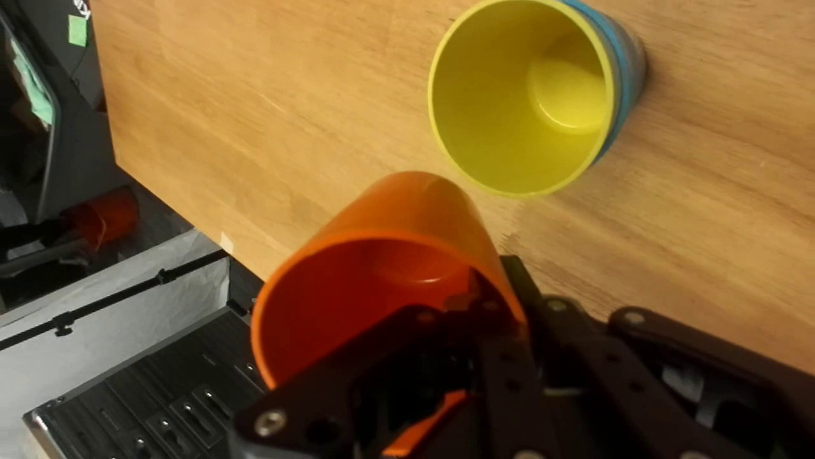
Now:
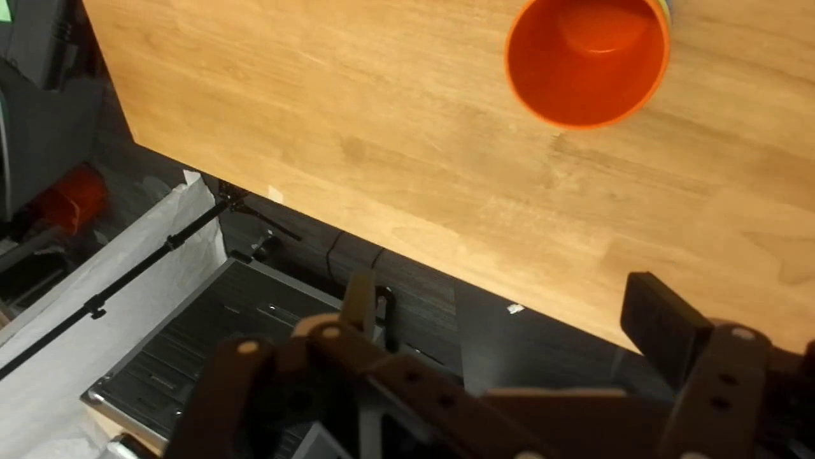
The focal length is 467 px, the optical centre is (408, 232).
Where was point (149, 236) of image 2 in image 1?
[154, 267]
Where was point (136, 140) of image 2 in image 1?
[117, 161]
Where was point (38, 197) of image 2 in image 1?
[75, 208]
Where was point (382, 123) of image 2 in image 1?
[331, 186]
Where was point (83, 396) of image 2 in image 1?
[26, 415]
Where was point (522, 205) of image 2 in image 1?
hidden
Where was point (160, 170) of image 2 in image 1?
hidden
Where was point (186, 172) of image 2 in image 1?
hidden
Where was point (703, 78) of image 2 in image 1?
[681, 196]
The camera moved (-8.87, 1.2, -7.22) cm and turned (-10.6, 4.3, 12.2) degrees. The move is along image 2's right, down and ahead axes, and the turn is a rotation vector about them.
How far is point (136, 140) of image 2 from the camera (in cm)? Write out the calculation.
In image 1: (117, 161)
Lens distortion: small
With the camera's turn undone = (117, 161) rotated by (10.6, -4.3, -12.2) degrees = (35, 138)
Shift in x = 35 - 136 = -101 px
Pixels from centre = 35 - 408 = -373 px
Depth = (focal length × move right - pixels from centre × move ahead) / shift = (467 × (-8.87) - (-373) × (-7.22)) / (-101) = (-4142.29 - 2693.06) / (-101) = -6835.35 / (-101) = 67.7 cm
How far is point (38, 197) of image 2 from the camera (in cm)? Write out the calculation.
In image 1: (75, 208)
Lens distortion: small
With the camera's turn undone = (75, 208) rotated by (10.6, -4.3, -12.2) degrees = (7, 197)
Shift in x = 7 - 38 = -31 px
Pixels from centre = 7 - 408 = -401 px
Depth = (focal length × move right - pixels from centre × move ahead) / shift = (467 × (-8.87) - (-401) × (-7.22)) / (-31) = (-4142.29 - 2895.22) / (-31) = -7037.51 / (-31) = 227.0 cm
